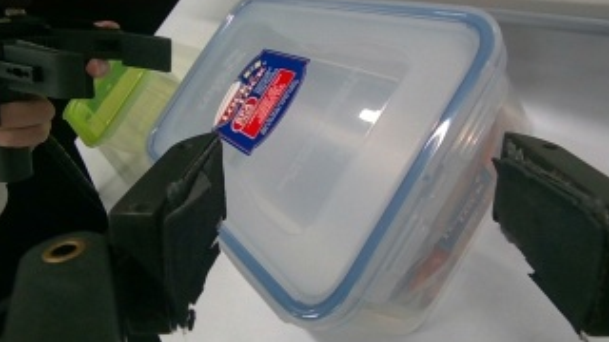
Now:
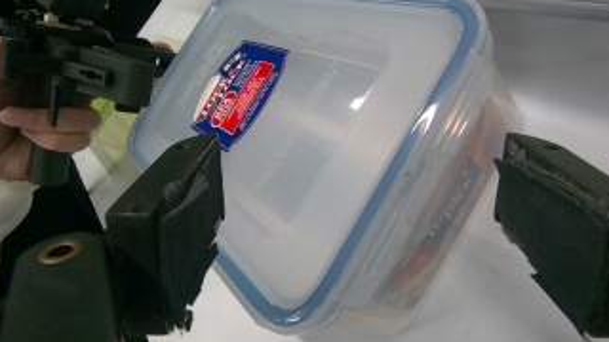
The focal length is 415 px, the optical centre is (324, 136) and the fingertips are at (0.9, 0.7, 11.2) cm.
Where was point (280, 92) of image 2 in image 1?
[301, 99]
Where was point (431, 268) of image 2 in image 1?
[444, 270]
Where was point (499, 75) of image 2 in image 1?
[512, 86]
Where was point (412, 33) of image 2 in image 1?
[429, 45]
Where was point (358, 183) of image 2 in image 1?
[378, 186]
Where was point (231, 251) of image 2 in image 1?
[253, 250]
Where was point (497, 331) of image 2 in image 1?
[506, 332]
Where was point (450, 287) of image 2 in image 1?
[460, 289]
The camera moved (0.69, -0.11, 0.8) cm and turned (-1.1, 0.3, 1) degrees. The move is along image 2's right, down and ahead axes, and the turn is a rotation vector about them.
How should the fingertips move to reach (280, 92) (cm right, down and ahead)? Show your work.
Same point in image 1: (301, 99)
Lens distortion: small
Corrected for the turn = (301, 99) rotated by (1.1, -0.3, -1) degrees = (298, 91)
Disparity in x = 298 - 280 = 18 px
Pixels from centre = 298 - 324 = -26 px
Depth = (focal length * move right - pixels from centre * move ahead) / disparity = (415 * 0.69 - (-26) * 0.8) / 18 = (286.35 - (-20.8)) / 18 = 307.15 / 18 = 17.1 cm
Right of the camera = (x - centre x) * depth / focal length = (280 - 324) * 17.1 / 415 = -1.8 cm
Down from the camera = (y - centre y) * depth / focal length = (92 - 136) * 17.1 / 415 = -1.8 cm
From the fingertips = (right, down, depth) - fingertips = (-1.8, -1.8, 17.1) - (0.9, 0.7, 11.2) = (-2.7, -2.5, 5.9) cm
Between the fingers? no
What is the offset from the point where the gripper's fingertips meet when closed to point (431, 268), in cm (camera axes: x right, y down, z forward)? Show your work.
Same point in image 1: (444, 270)
Lens distortion: small
Corrected for the turn = (444, 270) rotated by (1.1, -0.3, -1) degrees = (443, 259)
Disparity in x = 443 - 431 = 12 px
Pixels from centre = 443 - 324 = 119 px
Depth = (focal length * move right - pixels from centre * move ahead) / disparity = (415 * 0.69 - 119 * 0.8) / 12 = (286.35 - 95.2) / 12 = 191.15 / 12 = 15.9 cm
Right of the camera = (x - centre x) * depth / focal length = (431 - 324) * 15.9 / 415 = 4.1 cm
Down from the camera = (y - centre y) * depth / focal length = (268 - 136) * 15.9 / 415 = 5.1 cm
From the fingertips = (right, down, depth) - fingertips = (4.1, 5.1, 15.9) - (0.9, 0.7, 11.2) = (3.2, 4.4, 4.7) cm
Between the fingers? no
